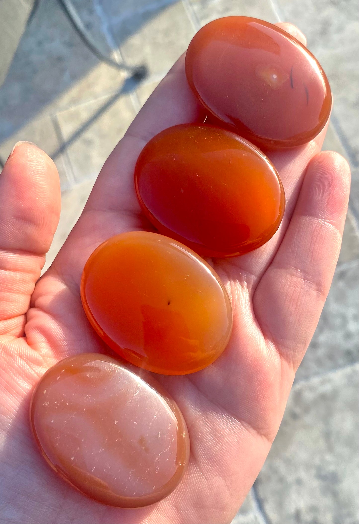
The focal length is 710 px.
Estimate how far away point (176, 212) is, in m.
0.23
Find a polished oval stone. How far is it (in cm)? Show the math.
Pixel: (110, 430)
Opposite edges: (43, 377), (176, 485)
Apparent size = sqrt((176 - 43)^2 + (485 - 377)^2) = 171 px
Actual size ≈ 5.0 cm
Depth = focal length * actual size / apparent size = 710 * 5.0 / 171 = 20.8 cm
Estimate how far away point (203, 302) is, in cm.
21.4
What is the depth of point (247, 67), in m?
0.23
